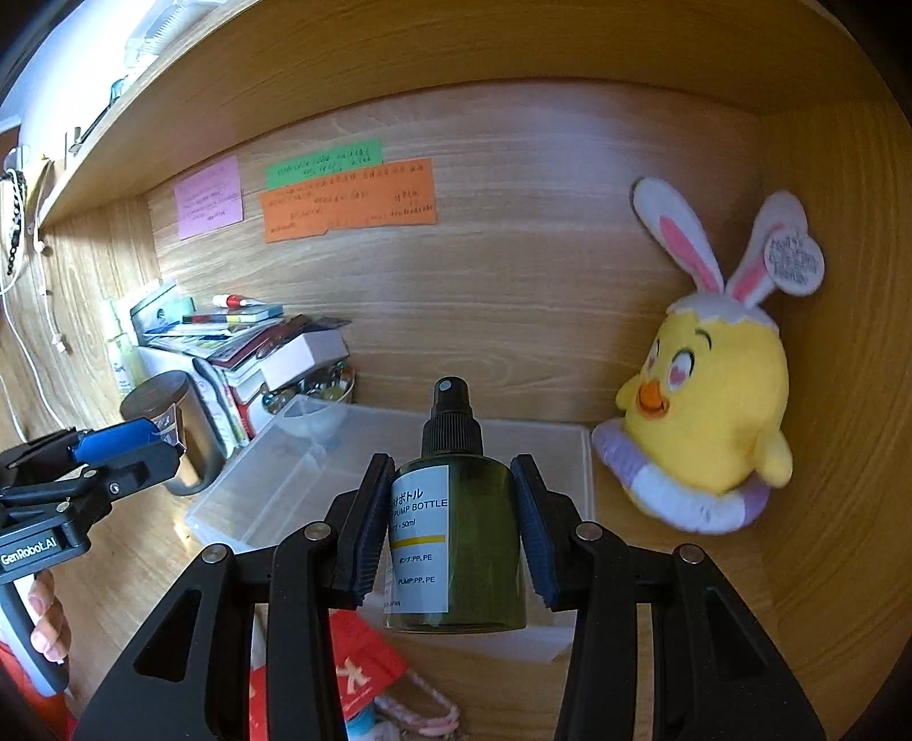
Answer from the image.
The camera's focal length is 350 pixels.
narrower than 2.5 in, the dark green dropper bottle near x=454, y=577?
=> Yes
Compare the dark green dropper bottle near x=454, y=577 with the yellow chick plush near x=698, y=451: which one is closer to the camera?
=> dark green dropper bottle
